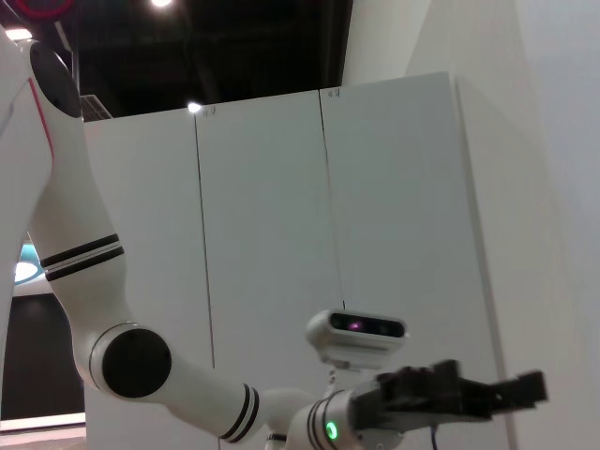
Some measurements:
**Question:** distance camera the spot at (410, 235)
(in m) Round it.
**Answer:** Its depth is about 1.46 meters.

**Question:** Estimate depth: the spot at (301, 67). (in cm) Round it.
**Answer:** 501 centimeters from the camera.

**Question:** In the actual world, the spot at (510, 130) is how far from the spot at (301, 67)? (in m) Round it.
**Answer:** They're about 4.02 meters apart.

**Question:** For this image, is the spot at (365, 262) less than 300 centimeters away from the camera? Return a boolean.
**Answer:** true

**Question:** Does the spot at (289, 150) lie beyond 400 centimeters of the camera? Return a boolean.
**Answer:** false

